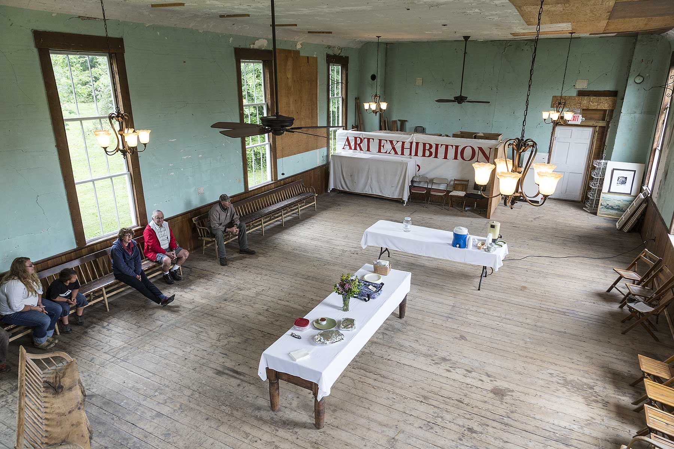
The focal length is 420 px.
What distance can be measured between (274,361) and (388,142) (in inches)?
352

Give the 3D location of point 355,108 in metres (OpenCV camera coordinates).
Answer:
(0.61, -3.73, 13.43)

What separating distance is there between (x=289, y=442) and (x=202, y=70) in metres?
6.48

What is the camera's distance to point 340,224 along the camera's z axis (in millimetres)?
9680

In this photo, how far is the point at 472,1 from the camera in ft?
17.4

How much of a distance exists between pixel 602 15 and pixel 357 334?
20.3 feet

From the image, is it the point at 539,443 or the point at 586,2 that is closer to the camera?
the point at 539,443

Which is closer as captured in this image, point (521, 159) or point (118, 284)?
point (118, 284)

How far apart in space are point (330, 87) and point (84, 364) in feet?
31.0

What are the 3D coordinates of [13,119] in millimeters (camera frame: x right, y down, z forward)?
(-3964, -1283, 5117)

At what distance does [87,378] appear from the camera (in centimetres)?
461

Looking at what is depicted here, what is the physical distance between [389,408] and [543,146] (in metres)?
10.4

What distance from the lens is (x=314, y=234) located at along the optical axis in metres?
9.01

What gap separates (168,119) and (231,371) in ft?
14.8

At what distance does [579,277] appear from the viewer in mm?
7180

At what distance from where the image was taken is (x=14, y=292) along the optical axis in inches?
187

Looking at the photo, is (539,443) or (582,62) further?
(582,62)

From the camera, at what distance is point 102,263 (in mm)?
6367

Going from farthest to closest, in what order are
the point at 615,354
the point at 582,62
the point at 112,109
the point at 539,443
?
the point at 582,62 → the point at 112,109 → the point at 615,354 → the point at 539,443

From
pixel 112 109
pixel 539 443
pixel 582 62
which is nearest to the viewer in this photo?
pixel 539 443

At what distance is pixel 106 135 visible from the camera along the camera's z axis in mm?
5156

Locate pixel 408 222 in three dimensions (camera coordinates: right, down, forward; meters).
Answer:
(1.24, -0.03, 7.25)

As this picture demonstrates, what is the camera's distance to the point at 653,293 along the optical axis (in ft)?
19.1
